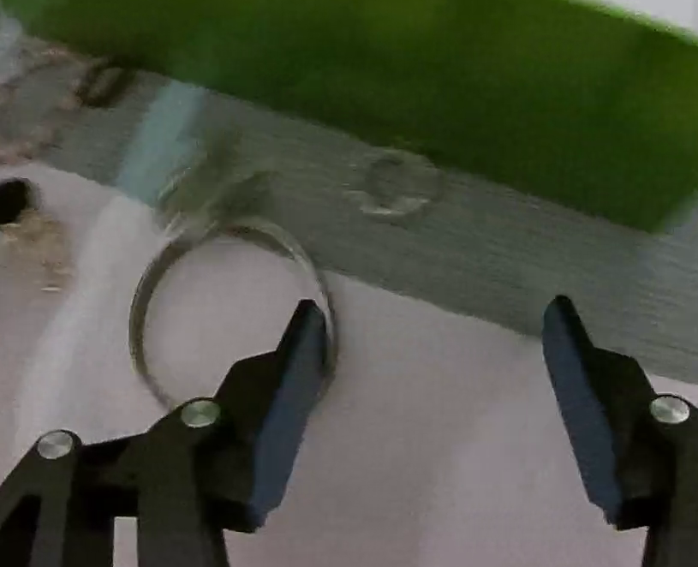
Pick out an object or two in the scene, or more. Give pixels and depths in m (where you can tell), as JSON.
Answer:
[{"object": "large metal ring", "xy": [228, 307]}, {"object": "tablecloth", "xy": [446, 564], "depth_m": 0.117}]

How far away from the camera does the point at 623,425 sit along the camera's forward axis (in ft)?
0.25

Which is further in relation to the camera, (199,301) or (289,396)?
(199,301)

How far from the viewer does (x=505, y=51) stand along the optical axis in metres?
0.09

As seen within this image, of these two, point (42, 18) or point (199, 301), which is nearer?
point (199, 301)

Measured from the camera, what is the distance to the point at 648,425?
2.84 inches

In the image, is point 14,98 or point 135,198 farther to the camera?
point 14,98

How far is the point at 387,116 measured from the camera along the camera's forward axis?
0.429 ft

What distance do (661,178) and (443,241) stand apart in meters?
0.06

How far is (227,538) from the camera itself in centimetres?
12.6

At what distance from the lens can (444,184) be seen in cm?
14.2

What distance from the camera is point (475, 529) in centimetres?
11.8

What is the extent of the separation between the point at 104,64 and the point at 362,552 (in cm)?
18.4

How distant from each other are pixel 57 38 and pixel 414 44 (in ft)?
0.54

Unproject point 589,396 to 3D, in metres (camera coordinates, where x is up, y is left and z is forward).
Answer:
(-0.021, -0.041, 0.085)

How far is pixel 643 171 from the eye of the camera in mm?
104

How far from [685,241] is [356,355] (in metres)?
0.10

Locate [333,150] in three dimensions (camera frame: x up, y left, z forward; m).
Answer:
(0.038, 0.005, 0.151)
